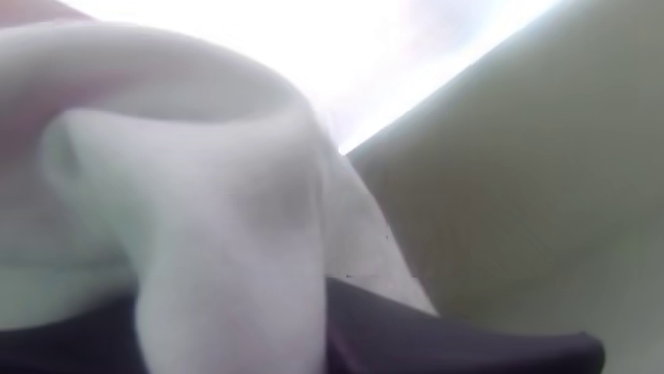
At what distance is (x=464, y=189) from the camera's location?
83.7 centimetres

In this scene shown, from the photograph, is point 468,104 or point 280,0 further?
point 468,104

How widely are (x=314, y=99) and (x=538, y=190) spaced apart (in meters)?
0.52

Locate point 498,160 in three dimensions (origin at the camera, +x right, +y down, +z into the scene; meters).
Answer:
(0.306, -0.044, 0.782)

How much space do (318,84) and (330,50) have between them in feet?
0.21

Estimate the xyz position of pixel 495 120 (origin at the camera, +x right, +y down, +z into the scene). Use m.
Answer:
(0.272, -0.105, 0.700)

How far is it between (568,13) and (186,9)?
1.732 feet

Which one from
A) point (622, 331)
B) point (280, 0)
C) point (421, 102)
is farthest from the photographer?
point (622, 331)

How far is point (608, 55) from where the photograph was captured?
0.59 metres

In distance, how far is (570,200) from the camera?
903mm

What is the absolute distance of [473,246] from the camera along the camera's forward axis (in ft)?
3.29

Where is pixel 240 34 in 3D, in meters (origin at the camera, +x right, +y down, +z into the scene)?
(-0.117, -0.200, 0.556)

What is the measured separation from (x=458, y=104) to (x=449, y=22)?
0.14 m

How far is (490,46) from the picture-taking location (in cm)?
60.0

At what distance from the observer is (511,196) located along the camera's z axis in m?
0.87

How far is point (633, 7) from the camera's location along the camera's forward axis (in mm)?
511

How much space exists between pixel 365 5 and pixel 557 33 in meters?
0.29

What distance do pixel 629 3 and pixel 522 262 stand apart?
2.484 feet

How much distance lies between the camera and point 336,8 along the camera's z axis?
1.772ft

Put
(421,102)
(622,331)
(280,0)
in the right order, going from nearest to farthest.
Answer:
(280,0), (421,102), (622,331)

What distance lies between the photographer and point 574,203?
0.92 m

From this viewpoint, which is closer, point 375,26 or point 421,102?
point 375,26
